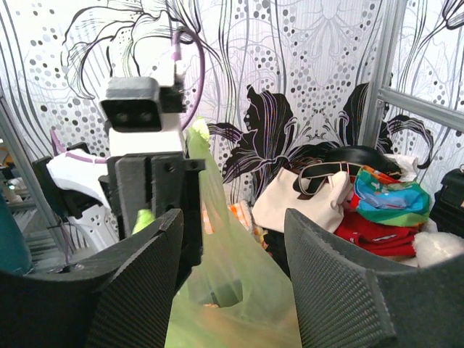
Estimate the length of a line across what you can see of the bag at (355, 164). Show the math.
True size ≈ 26.0 cm
Edges: (298, 177), (387, 158)
Apparent size = √((387 − 298)² + (177 − 158)²) = 91 px
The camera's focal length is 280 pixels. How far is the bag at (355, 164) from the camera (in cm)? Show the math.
Depth = focal length × true size / apparent size = 280 × 26.0 / 91 = 80.0 cm
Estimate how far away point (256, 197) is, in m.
1.012
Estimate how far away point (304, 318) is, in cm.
10.5
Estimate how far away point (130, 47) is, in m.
0.686
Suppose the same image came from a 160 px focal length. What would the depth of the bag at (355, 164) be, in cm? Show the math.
Depth = focal length × true size / apparent size = 160 × 26.0 / 91 = 45.7 cm
